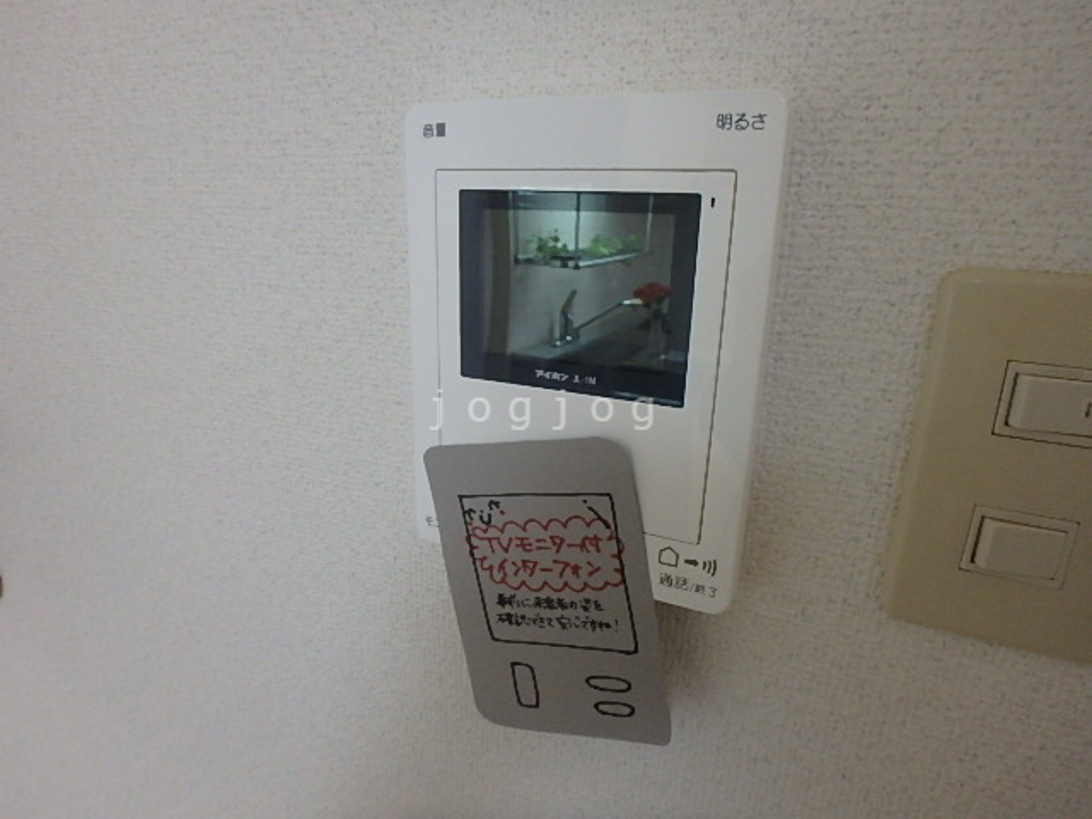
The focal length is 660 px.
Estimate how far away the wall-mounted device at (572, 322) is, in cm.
24.7
